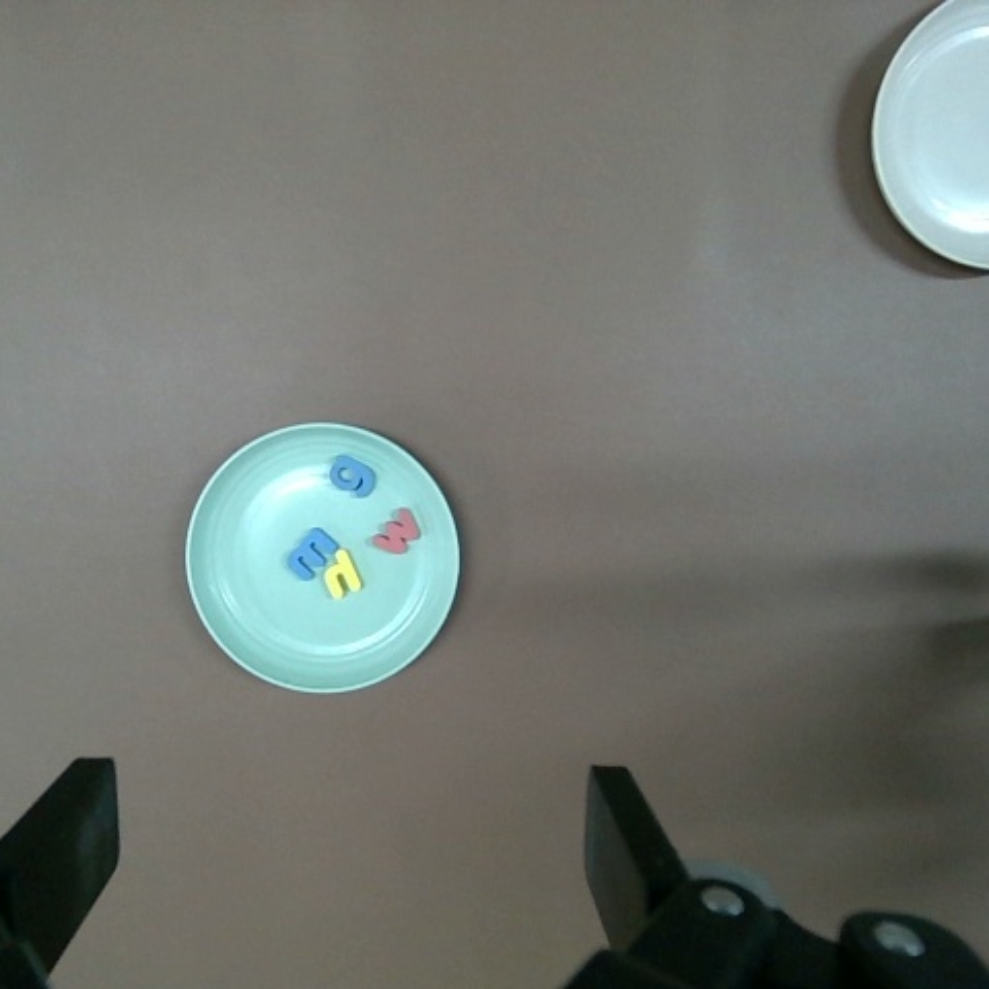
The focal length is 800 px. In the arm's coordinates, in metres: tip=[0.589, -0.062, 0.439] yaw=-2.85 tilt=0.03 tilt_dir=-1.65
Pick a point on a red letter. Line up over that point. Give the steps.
Red letter: at (398, 532)
Spot straight below the gripper: (385, 550)
Error right in the picture ~ 0.010 m
Error up in the picture ~ 0.014 m
Picture right, in the arm's axes = (cos(yaw), sin(yaw)) = (cos(-2.85), sin(-2.85)) = (-0.958, -0.287)
Picture up, in the arm's axes = (-sin(yaw), cos(yaw)) = (0.287, -0.958)
Move = error right * picture right + error up * picture up = 0.010 * (-0.958, -0.287) + 0.014 * (0.287, -0.958) = (-0.006, -0.016) m
Goal = tip + move = (0.589, -0.062) + (-0.006, -0.016) = (0.583, -0.078) m
Length of the move = sqrt((-0.006)**2 + (-0.016)**2) = 0.017 m
Already lined up (within 0.02 m)? 0.017 < 0.02, so yes
